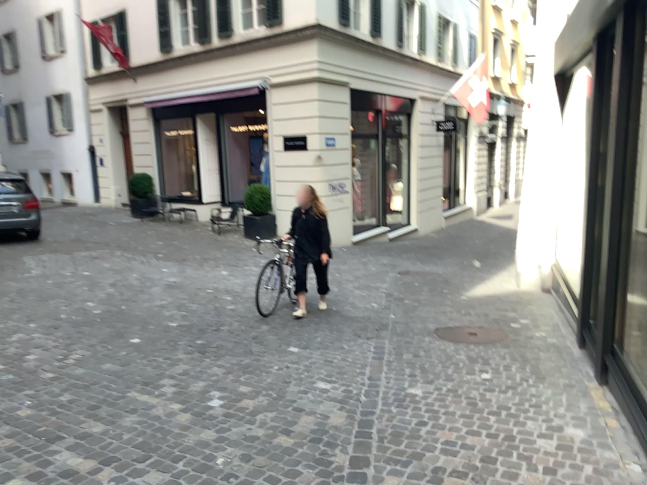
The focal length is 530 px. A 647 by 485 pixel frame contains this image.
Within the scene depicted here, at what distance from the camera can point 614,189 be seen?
3.69m

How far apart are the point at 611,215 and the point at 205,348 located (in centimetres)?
350

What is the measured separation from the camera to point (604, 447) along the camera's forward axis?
2943 mm

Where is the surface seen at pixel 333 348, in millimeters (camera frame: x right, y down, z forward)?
(146, 989, 4996)

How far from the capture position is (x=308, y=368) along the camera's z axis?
443 centimetres

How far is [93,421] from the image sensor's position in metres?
3.31

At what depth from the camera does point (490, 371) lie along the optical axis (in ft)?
13.8

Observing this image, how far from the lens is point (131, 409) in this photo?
352 cm

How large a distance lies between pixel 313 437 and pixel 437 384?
1249 mm

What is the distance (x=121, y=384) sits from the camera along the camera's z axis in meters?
3.97

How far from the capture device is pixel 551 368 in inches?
165

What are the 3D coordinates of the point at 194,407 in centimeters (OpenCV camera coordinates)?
(-83, 110, 360)

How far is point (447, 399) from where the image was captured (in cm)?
372

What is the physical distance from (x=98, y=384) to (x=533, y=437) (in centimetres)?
299

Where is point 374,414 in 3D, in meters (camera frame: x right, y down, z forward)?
(0.37, 1.13, 3.53)
